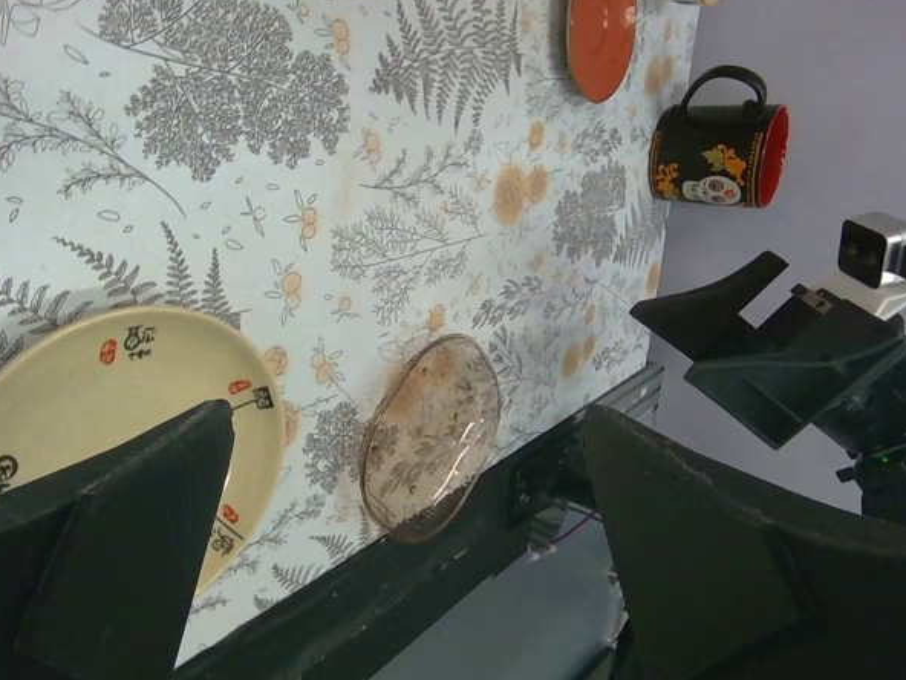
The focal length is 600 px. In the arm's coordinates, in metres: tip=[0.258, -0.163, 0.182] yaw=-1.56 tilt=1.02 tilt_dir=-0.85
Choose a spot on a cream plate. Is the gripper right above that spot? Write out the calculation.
Cream plate: at (115, 374)
Where the gripper would land: (121, 320)
Gap right in the image ≈ 0.001 m
Gap up in the image ≈ -0.026 m
Image right, in the arm's axes = (cos(yaw), sin(yaw)) = (cos(-1.56), sin(-1.56)) = (0.011, -1.000)
Image up, in the arm's axes = (-sin(yaw), cos(yaw)) = (1.000, 0.011)
Move = gap right × image right + gap up × image up = 0.001 × (0.011, -1.000) + (-0.026) × (1.000, 0.011) = (-0.026, -0.001) m
Target = tip + move = (0.258, -0.163) + (-0.026, -0.001) = (0.232, -0.164) m
Distance to move = √((-0.026)² + (-0.001)²) = 0.026 m
Lined up (within 0.02 m)? 0.026 ≥ 0.02, so no
